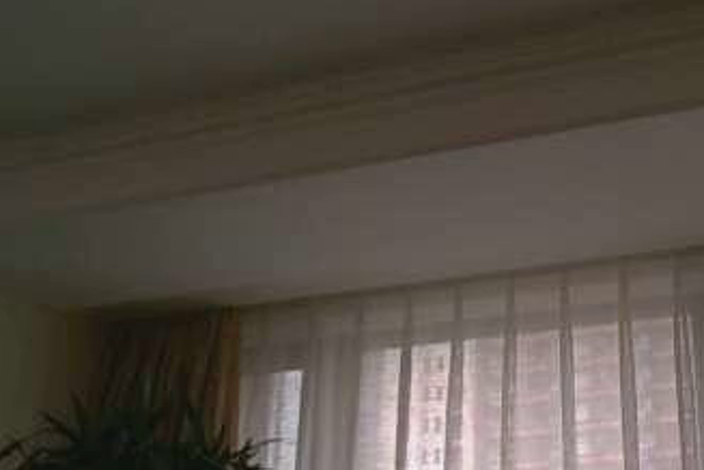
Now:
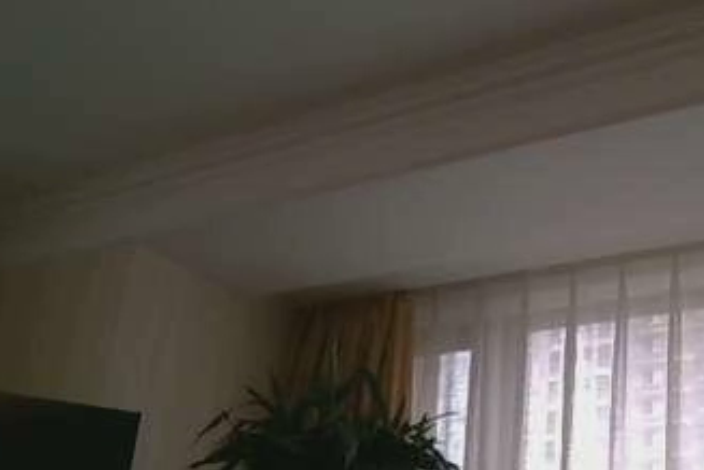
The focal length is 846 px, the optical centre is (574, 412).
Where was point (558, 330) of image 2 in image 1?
[393, 352]
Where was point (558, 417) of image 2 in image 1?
[392, 439]
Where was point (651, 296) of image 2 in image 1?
[486, 318]
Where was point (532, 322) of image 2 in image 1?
[367, 343]
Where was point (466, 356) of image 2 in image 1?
[296, 378]
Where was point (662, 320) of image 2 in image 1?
[497, 341]
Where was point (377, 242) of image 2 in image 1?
[198, 258]
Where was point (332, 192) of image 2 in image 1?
[145, 206]
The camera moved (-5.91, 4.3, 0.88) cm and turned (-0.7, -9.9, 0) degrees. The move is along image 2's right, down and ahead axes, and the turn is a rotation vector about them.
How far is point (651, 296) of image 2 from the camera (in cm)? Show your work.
Same point in image 1: (486, 318)
Lens distortion: small
Corrected for the turn = (486, 318) rotated by (0.7, 9.9, 0) degrees = (633, 308)
Disparity in x = 633 - 651 = -18 px
Pixels from centre = 633 - 574 = 59 px
Depth = (focal length × move right - pixels from centre × move ahead) / disparity = (846 × (-5.91) - 59 × 0.88) / (-18) = (-4999.86 - 51.92) / (-18) = -5051.78 / (-18) = 280.7 cm
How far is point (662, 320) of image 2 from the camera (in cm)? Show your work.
Same point in image 1: (497, 341)
Lens distortion: small
Corrected for the turn = (497, 341) rotated by (0.7, 9.9, 0) degrees = (644, 331)
Disparity in x = 644 - 662 = -18 px
Pixels from centre = 644 - 574 = 70 px
Depth = (focal length × move right - pixels from centre × move ahead) / disparity = (846 × (-5.91) - 70 × 0.88) / (-18) = (-4999.86 - 61.6) / (-18) = -5061.46 / (-18) = 281.2 cm
